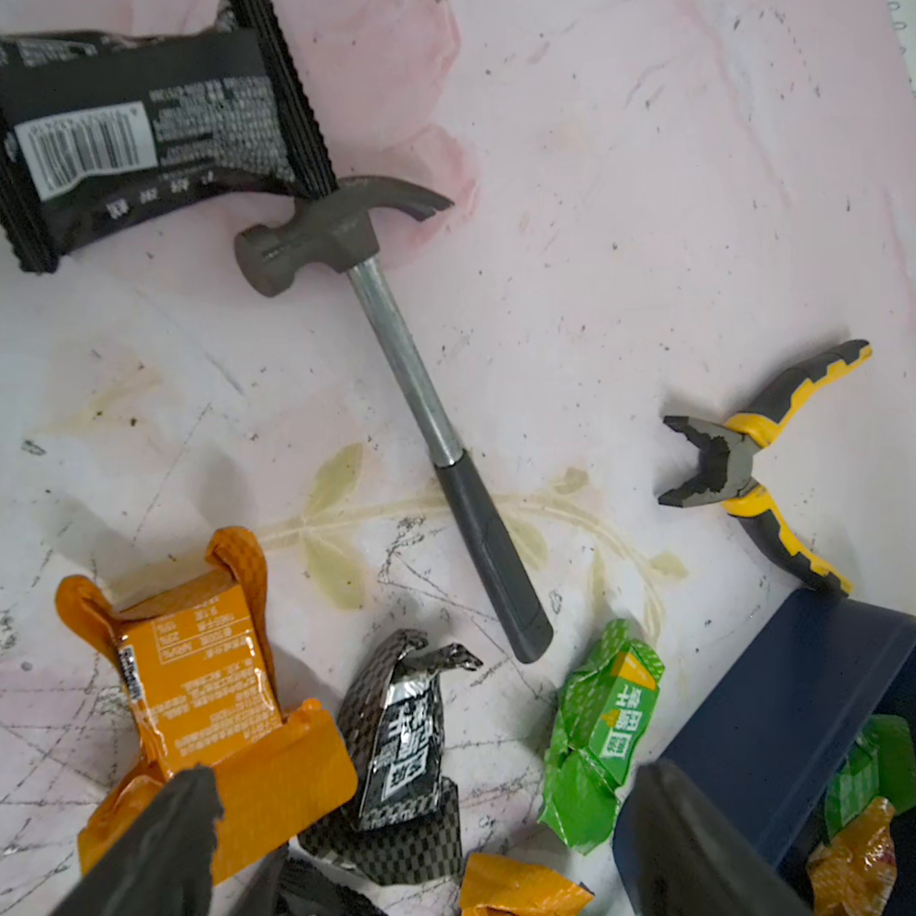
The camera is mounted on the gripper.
Question: If someone named the wrong side of the small hammer at pixel (416,389) for the orange packet at pixel (213,686) from the camera's view, which side would the error say: right or left?
Answer: right

Question: If this photo were rotated a full 360 degrees, would the small hammer at pixel (416,389) end up to the left or right of the lone black packet at pixel (128,130)?
Answer: right

Question: If this photo were mirrored left to right, would the orange packet at pixel (213,686) end up on the left half?
Answer: no

Question: If the photo were mistakenly rotated 180 degrees and then flipped top-to-bottom, which side of centre would the lone black packet at pixel (128,130) be on, left or right?
Answer: right

